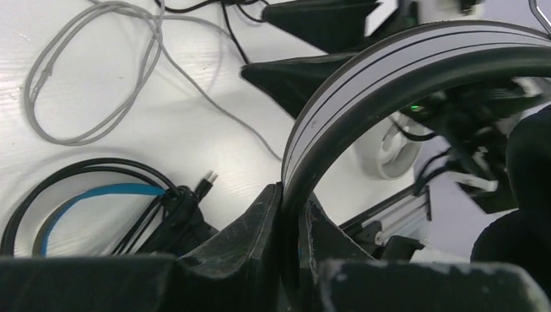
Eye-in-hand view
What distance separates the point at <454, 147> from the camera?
12.0in
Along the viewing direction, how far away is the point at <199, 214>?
16.9in
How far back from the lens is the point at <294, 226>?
4.1in
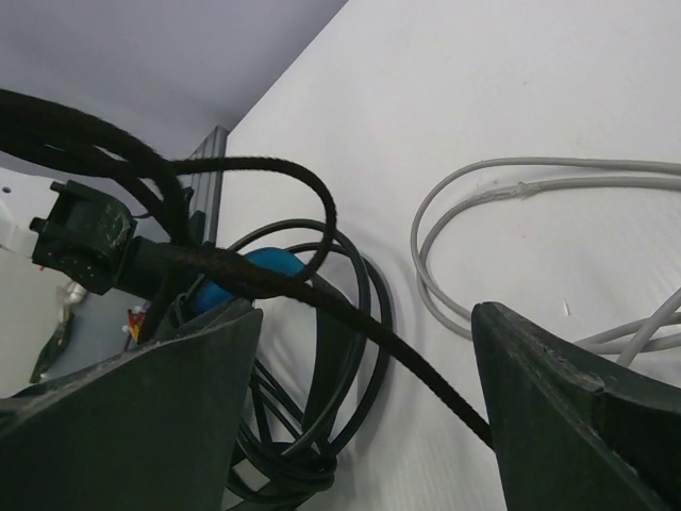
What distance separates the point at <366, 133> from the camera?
15.2in
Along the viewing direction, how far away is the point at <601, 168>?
8.3in
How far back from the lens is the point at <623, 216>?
7.6in
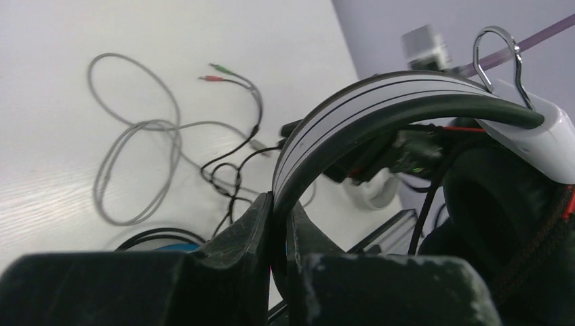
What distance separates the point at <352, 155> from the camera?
11.5in
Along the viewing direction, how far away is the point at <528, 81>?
23.7in
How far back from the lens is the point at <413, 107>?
3.7in
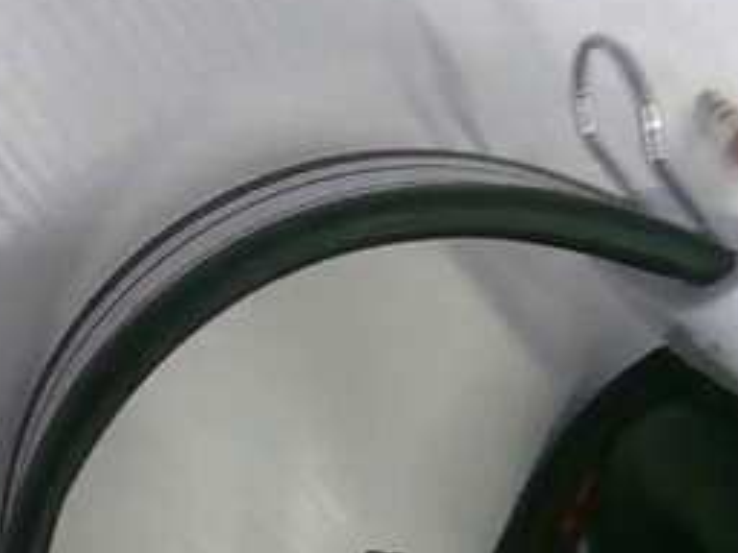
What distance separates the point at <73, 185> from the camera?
8.0in
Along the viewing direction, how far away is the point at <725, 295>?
7.4in
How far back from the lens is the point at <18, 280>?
7.9in
